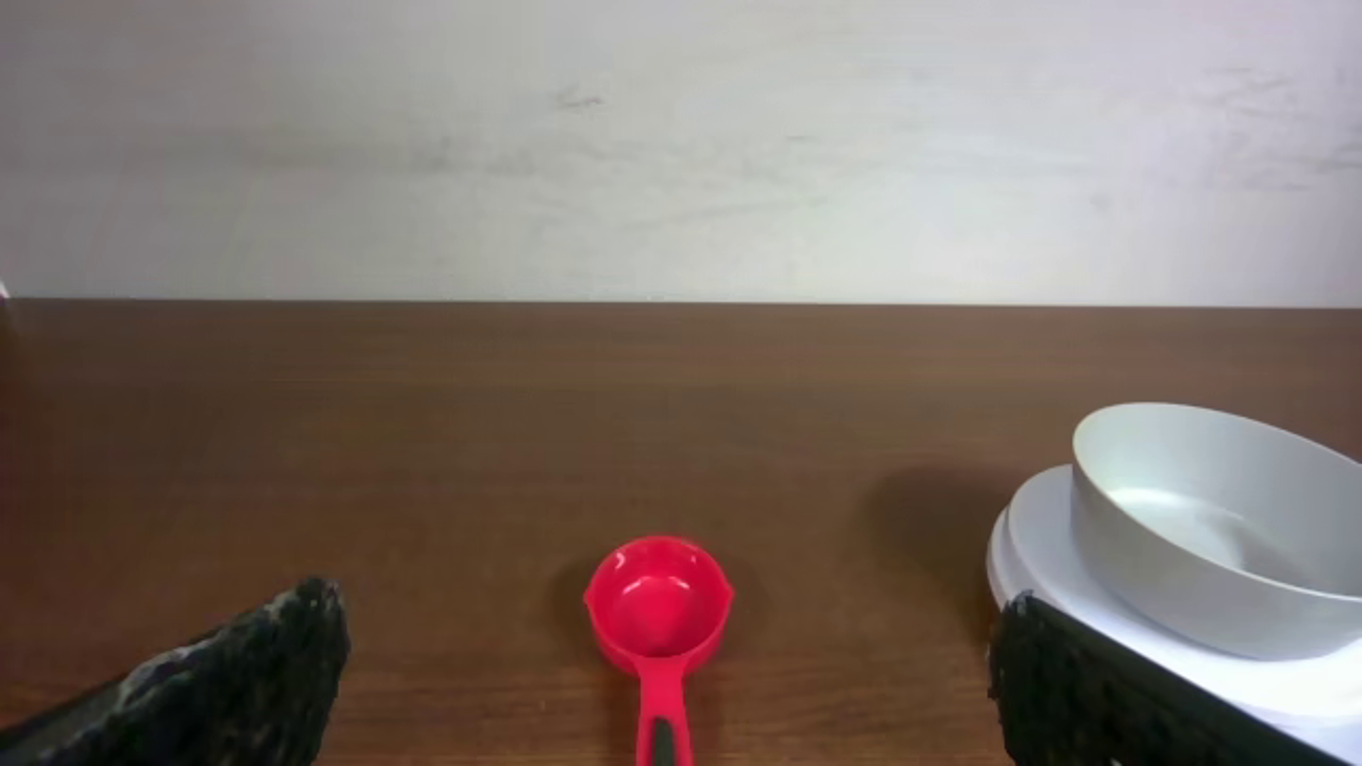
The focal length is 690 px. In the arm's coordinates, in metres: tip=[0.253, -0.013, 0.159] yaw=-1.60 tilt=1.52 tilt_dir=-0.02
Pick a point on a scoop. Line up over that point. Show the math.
Scoop: at (660, 592)
Spot straight below the gripper: below the picture
Gap right in the picture: about -0.009 m
Gap up in the picture: about 0.157 m
Picture right, in the arm's axes = (cos(yaw), sin(yaw)) = (cos(-1.60), sin(-1.60)) = (-0.029, -1.000)
Picture up, in the arm's axes = (-sin(yaw), cos(yaw)) = (1.000, -0.029)
Move = gap right * picture right + gap up * picture up = -0.009 * (-0.029, -1.000) + 0.157 * (1.000, -0.029) = (0.157, 0.004) m
Target = tip + move = (0.253, -0.013) + (0.157, 0.004) = (0.410, -0.009) m
Length of the move = sqrt(0.157^2 + 0.004^2) = 0.157 m
Lined up already (within 0.02 m)? 0.157 >= 0.02, so no
